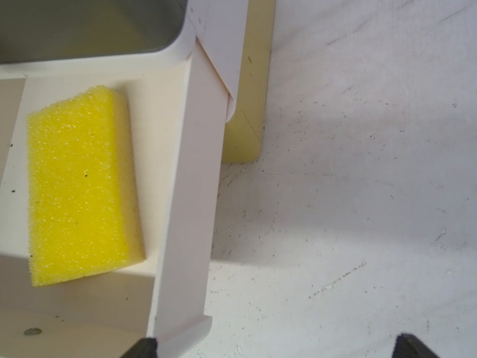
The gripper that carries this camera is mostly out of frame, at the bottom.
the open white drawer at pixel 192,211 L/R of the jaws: left
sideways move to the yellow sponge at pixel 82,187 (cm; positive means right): -13
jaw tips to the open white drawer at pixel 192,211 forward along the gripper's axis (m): 0.06
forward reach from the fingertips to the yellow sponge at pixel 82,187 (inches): 4
